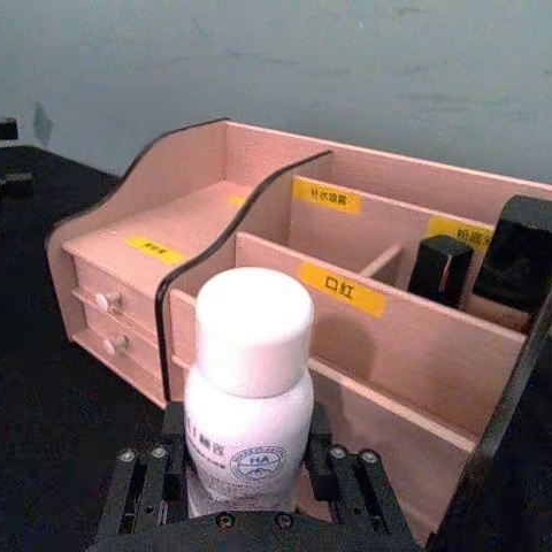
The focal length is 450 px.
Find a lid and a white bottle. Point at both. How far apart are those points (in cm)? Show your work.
Lid: pixel (253, 311), depth ≈ 12.1 cm
White bottle: pixel (247, 385), depth ≈ 12.4 cm
Difference across the image ≈ 2.1 cm
Depth difference = 12.4 − 12.1 = 0.3 cm
Distance = √(difference across the image² + depth difference²) = √(2.1² + 0.3²) = 2.1 cm
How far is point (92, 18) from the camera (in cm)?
59.6
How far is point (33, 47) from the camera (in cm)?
71.8
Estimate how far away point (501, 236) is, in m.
0.196
